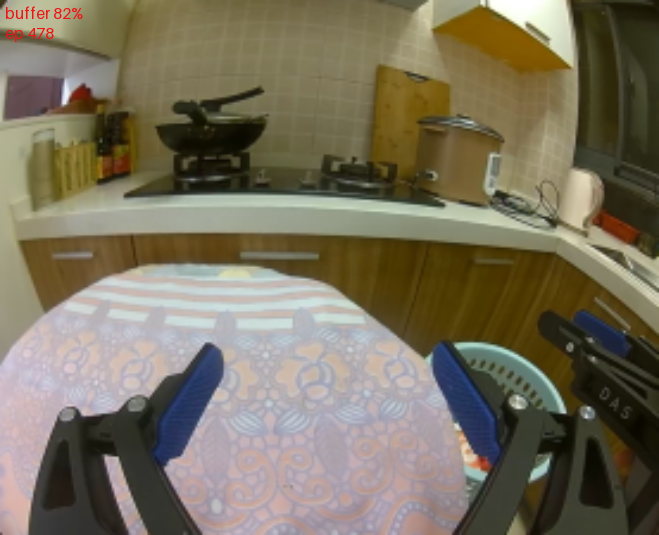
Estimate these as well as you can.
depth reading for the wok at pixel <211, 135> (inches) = 21.4
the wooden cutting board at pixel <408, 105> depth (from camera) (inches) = 35.5
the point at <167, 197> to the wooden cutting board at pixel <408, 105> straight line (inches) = 35.0
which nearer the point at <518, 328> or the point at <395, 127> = point at <518, 328>
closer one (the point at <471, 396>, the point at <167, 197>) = point at <471, 396>
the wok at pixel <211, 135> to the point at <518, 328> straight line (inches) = 41.0
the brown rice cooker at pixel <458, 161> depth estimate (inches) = 26.1
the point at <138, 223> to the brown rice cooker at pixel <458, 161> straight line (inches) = 30.2
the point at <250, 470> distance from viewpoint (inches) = 7.0
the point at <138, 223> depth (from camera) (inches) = 16.6
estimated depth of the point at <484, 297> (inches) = 25.7
